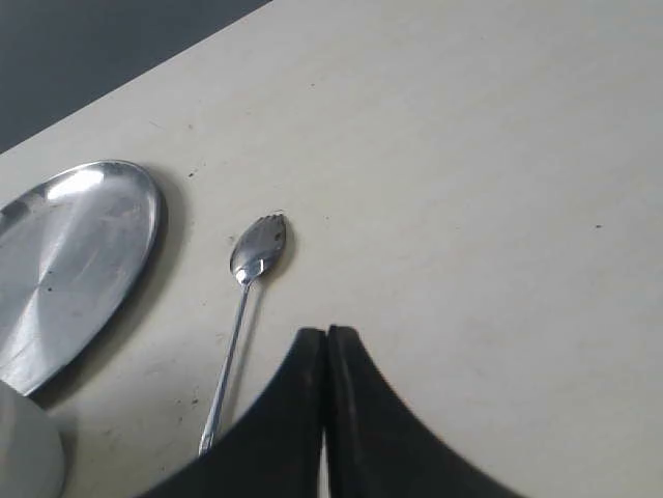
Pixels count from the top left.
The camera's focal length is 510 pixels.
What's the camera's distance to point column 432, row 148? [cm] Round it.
35 cm.
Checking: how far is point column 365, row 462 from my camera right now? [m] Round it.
0.07 m.
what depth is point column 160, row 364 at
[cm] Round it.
33 cm or so.
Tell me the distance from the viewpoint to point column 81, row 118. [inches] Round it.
Approximately 24 in.
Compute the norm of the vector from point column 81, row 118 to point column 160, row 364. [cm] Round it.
Just about 40 cm.
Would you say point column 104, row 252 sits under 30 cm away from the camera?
No
